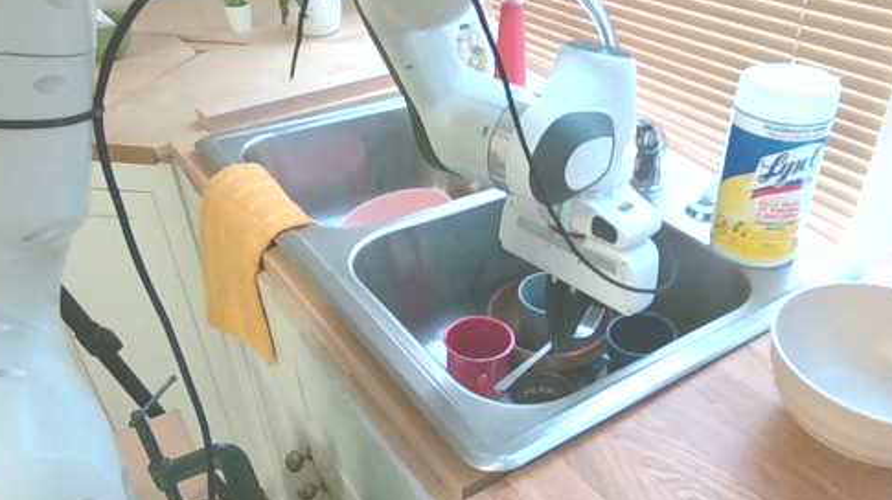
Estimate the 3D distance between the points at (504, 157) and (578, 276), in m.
0.201
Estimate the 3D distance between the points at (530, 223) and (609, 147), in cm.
17.5
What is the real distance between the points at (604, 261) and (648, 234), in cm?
5.7
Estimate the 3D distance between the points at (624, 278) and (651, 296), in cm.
4.4
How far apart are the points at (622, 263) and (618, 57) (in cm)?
19.1
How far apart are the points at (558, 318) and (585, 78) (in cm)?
29.5
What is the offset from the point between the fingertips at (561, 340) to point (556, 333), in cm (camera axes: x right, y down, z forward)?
-0.8, -0.9, -1.5
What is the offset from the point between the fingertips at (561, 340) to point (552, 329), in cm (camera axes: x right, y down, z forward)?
-1.2, -1.3, -1.3
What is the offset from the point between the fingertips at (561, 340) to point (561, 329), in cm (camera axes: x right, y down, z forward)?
-0.2, -1.4, -2.5
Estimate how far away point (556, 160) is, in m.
0.601
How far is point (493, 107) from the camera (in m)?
0.622
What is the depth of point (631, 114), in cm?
67.5
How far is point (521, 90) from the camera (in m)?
0.629
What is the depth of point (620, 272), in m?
0.725
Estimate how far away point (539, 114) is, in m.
0.601
